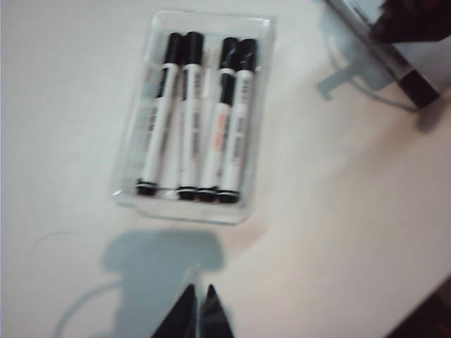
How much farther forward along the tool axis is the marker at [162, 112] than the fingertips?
About 18.2 centimeters.
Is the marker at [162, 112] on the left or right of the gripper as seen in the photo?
Left, as far as I can tell.
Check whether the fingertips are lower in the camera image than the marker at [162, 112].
Yes.
